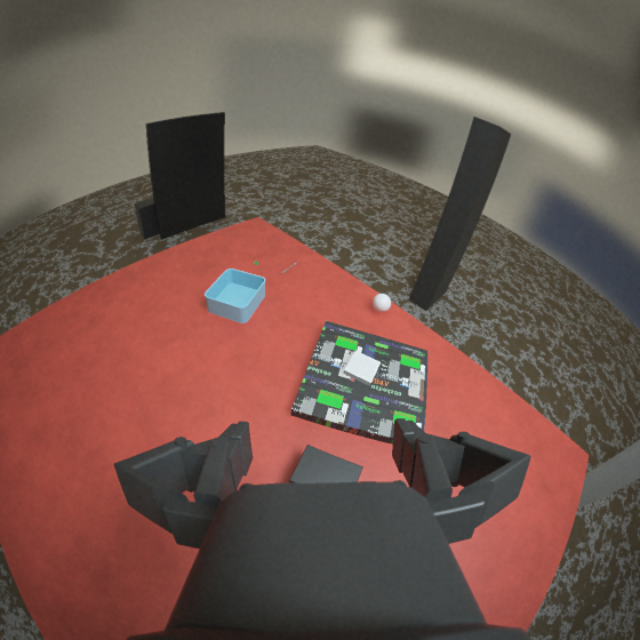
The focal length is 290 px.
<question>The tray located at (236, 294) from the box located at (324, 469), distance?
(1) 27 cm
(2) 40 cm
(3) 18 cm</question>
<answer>2</answer>
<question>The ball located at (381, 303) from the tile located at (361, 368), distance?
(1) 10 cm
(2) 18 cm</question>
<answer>2</answer>
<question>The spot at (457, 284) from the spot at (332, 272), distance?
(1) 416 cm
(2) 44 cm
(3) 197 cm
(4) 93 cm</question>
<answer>3</answer>
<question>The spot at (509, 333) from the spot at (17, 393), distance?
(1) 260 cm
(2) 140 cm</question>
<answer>1</answer>
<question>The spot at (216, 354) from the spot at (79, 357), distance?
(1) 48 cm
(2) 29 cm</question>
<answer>2</answer>
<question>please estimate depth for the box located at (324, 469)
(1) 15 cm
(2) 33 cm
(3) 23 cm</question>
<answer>2</answer>
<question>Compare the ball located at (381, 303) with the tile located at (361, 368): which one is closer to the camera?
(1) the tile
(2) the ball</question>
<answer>1</answer>
